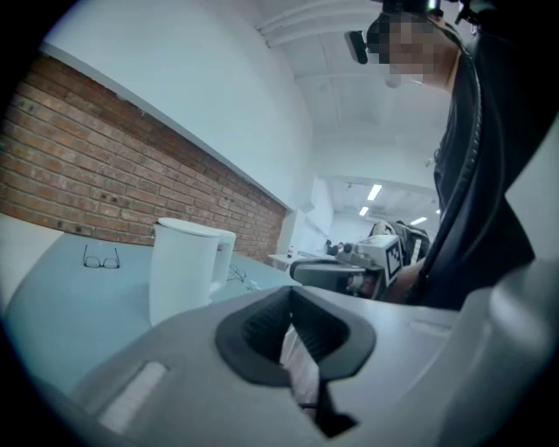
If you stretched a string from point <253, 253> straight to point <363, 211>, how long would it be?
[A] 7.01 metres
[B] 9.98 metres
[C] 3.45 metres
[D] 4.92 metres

[D]

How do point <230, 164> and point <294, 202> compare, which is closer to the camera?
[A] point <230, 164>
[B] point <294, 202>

[A]

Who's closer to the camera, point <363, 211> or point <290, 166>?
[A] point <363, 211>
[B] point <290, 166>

[B]

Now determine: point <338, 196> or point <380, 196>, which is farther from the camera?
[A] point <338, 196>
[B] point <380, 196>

[A]

